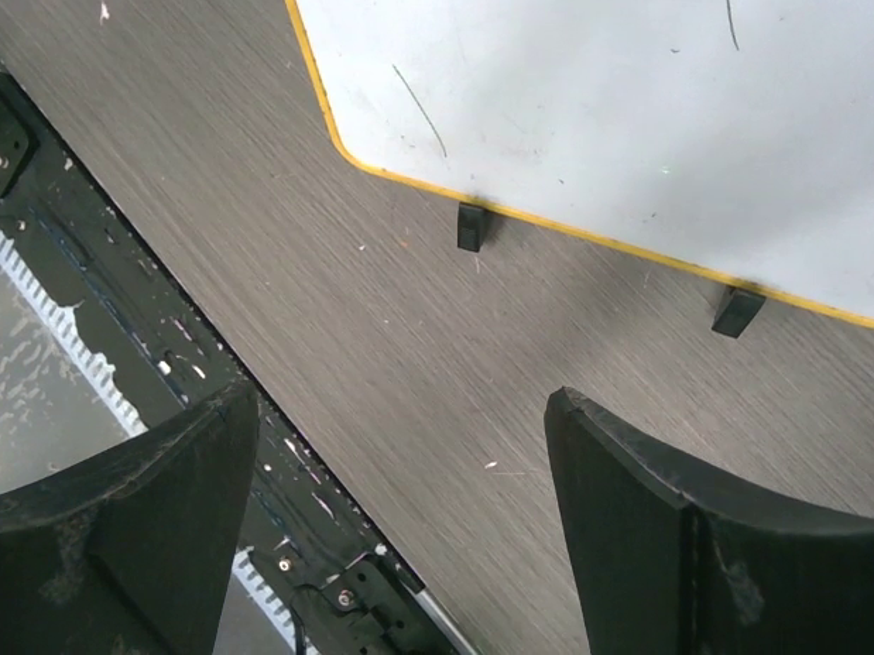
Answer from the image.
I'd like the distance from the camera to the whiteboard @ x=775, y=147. I'd say 221 millimeters.
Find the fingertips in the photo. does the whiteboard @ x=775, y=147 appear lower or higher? The whiteboard @ x=775, y=147 is higher in the photo.
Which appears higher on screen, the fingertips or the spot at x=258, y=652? In the photo, the fingertips appear higher than the spot at x=258, y=652.
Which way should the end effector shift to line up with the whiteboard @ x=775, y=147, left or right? Right, judging by the image.
